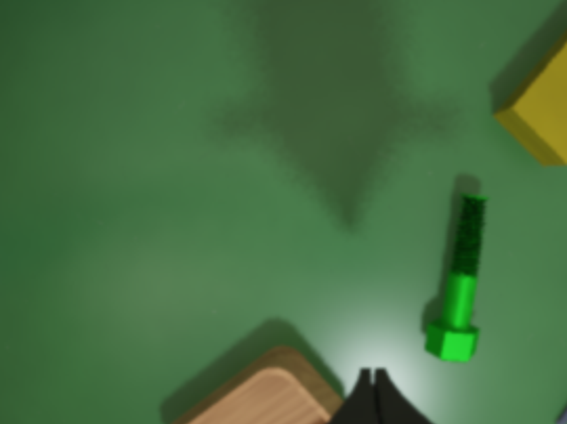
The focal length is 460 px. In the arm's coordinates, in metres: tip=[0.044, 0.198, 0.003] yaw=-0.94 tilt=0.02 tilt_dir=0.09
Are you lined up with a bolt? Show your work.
Bolt: at (460, 290)
Going straight down, the gripper lands at: (365, 311)
Offset right in the picture ≈ 0.047 m
Offset up in the picture ≈ 0.017 m
Picture right, in the arm's axes = (cos(yaw), sin(yaw)) = (cos(-0.94), sin(-0.94)) = (0.590, -0.808)
Picture up, in the arm's axes = (-sin(yaw), cos(yaw)) = (0.808, 0.590)
Move = offset right · picture right + offset up · picture up = 0.047 · (0.590, -0.808) + 0.017 · (0.808, 0.590) = (0.041, -0.028) m
New position = tip + move = (0.044, 0.198) + (0.041, -0.028) = (0.085, 0.170) m
Length of the move = √(0.041² + (-0.028)²) = 0.050 m
Lined up (within 0.02 m)? 0.050 ≥ 0.02, so no
